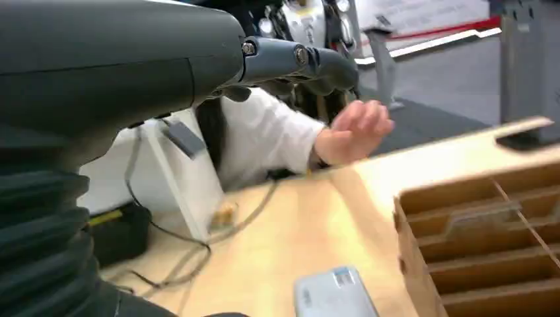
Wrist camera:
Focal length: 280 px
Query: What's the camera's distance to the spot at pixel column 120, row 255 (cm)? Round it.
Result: 54
